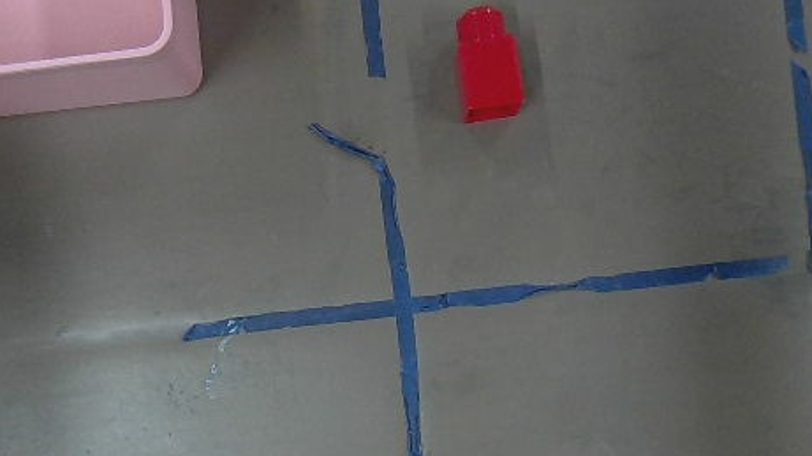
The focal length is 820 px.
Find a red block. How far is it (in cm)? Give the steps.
Location: (490, 67)
Endpoints: (481, 5), (496, 119)
Apparent span = sqrt((496 - 481)^2 + (119 - 5)^2) = 115 px
True span: about 6.2 cm
Depth = focal length * true span / apparent span = 820 * 6.2 / 115 = 44.2 cm
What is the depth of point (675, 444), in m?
0.47
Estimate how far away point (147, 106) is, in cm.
48.8
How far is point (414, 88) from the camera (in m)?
0.48
